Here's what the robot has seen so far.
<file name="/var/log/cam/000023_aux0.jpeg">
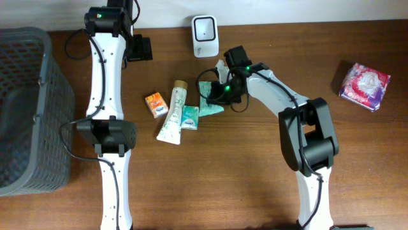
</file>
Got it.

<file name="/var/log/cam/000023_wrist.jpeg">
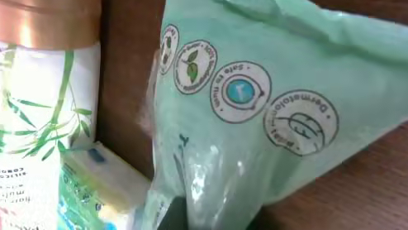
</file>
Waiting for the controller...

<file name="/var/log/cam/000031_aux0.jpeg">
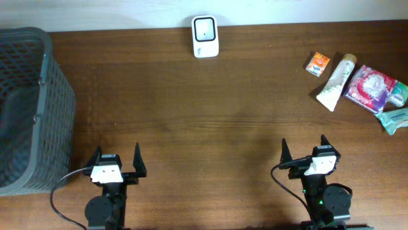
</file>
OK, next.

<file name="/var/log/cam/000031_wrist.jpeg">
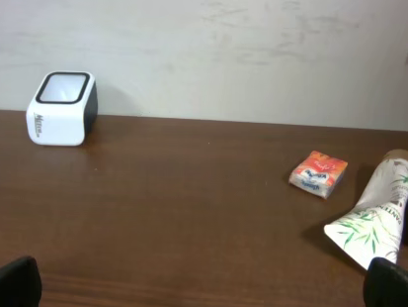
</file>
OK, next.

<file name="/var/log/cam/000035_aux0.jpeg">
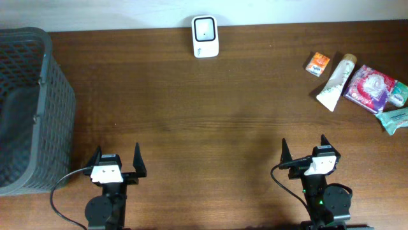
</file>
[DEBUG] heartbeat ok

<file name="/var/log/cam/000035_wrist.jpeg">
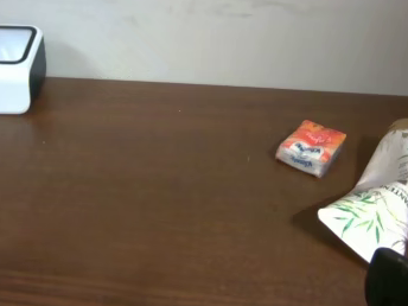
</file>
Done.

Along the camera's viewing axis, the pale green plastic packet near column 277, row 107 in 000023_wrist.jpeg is 0.073 meters out.
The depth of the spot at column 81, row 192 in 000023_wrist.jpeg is 0.127 meters.
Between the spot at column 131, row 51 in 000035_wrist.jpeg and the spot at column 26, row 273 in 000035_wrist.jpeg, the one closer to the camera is the spot at column 26, row 273 in 000035_wrist.jpeg.
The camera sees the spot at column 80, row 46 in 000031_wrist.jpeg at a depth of 0.580 meters.
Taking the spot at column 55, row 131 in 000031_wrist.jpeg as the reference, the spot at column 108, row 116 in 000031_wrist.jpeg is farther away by 0.126 meters.
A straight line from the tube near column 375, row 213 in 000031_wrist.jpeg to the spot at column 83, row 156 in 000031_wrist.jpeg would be 0.400 meters long.
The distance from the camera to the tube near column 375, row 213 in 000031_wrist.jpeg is 0.338 meters.
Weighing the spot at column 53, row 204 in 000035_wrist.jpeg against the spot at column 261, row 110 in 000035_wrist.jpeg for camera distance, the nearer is the spot at column 53, row 204 in 000035_wrist.jpeg.
